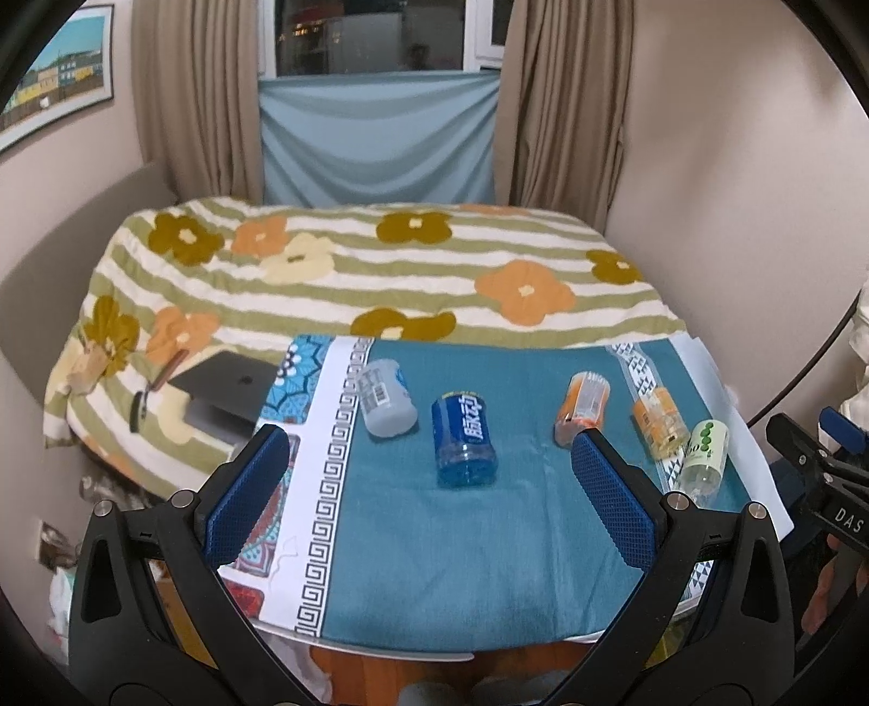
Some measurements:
| the white bottle at pixel (390, 415) vs the laptop at pixel (227, 388) closest | The white bottle |
| foreground pick, the flowered blanket at pixel (209, 275) vs the teal cloth at pixel (514, 562) | The teal cloth |
| required jaw opening for the white bottle at pixel (390, 415) | 55 millimeters |
| the white bottle at pixel (390, 415) maximum length | 89 millimeters |
